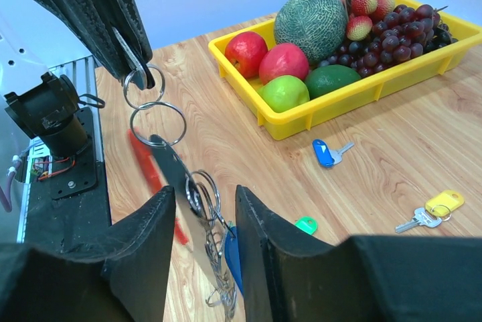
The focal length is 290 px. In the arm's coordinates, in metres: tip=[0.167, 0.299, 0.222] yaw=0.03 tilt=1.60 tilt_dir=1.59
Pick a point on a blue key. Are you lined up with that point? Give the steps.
Blue key: at (326, 160)
Going straight down, the gripper lands at: (226, 305)
Gap right in the picture ≈ 0.145 m
Gap up in the picture ≈ 0.173 m
Picture right, in the arm's axes = (cos(yaw), sin(yaw)) = (cos(0.03), sin(0.03)) = (1.000, 0.030)
Picture up, in the arm's axes = (-sin(yaw), cos(yaw)) = (-0.030, 1.000)
Move = gap right × picture right + gap up × picture up = 0.145 × (1.000, 0.030) + 0.173 × (-0.030, 1.000) = (0.140, 0.177) m
New position = tip + move = (0.167, 0.299) + (0.140, 0.177) = (0.307, 0.476) m
Distance to move = √(0.140² + 0.177²) = 0.226 m
Lined up (within 0.02 m)? 0.226 ≥ 0.02, so no
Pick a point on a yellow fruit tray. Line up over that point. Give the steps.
Yellow fruit tray: at (286, 123)
Going straight down, the gripper lands at: (226, 305)
Gap right in the picture ≈ 0.099 m
Gap up in the picture ≈ 0.222 m
Picture right, in the arm's axes = (cos(yaw), sin(yaw)) = (cos(0.03), sin(0.03)) = (1.000, 0.030)
Picture up, in the arm's axes = (-sin(yaw), cos(yaw)) = (-0.030, 1.000)
Move = gap right × picture right + gap up × picture up = 0.099 × (1.000, 0.030) + 0.222 × (-0.030, 1.000) = (0.092, 0.225) m
New position = tip + move = (0.167, 0.299) + (0.092, 0.225) = (0.259, 0.524) m
Distance to move = √(0.092² + 0.225²) = 0.243 m
Lined up before moving (within 0.02 m)? 0.243 ≥ 0.02, so no
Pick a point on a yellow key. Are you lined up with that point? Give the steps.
Yellow key: at (448, 200)
Going straight down, the gripper lands at: (226, 305)
Gap right in the picture ≈ 0.267 m
Gap up in the picture ≈ 0.100 m
Picture right, in the arm's axes = (cos(yaw), sin(yaw)) = (cos(0.03), sin(0.03)) = (1.000, 0.030)
Picture up, in the arm's axes = (-sin(yaw), cos(yaw)) = (-0.030, 1.000)
Move = gap right × picture right + gap up × picture up = 0.267 × (1.000, 0.030) + 0.100 × (-0.030, 1.000) = (0.264, 0.108) m
New position = tip + move = (0.167, 0.299) + (0.264, 0.108) = (0.431, 0.407) m
Distance to move = √(0.264² + 0.108²) = 0.285 m
Lined up (within 0.02 m)? 0.285 ≥ 0.02, so no
